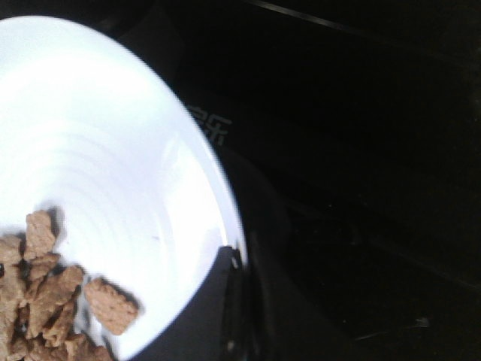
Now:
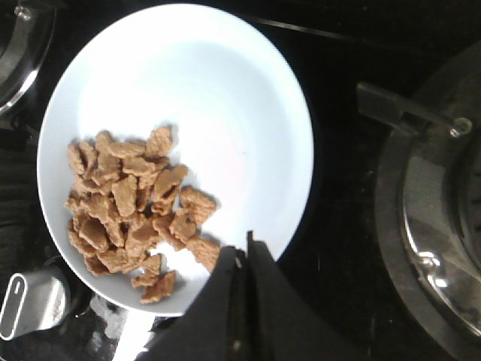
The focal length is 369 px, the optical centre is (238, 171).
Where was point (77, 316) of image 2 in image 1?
hidden
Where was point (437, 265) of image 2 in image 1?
out of view
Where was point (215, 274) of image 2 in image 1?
on the gripper
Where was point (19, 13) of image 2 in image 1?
out of view
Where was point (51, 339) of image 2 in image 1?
hidden
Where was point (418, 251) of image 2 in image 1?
out of view
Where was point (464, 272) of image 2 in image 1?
out of view
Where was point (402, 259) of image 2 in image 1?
out of view
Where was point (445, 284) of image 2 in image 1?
out of view
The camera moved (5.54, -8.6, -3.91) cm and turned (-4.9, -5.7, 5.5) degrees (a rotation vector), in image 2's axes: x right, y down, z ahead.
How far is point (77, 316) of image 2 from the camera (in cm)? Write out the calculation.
Match in image 1: hidden, so can't triangulate
Estimated depth ~ 25.9 cm
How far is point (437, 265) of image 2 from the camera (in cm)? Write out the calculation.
Match in image 1: out of view, so can't triangulate
Estimated depth ~ 18.4 cm
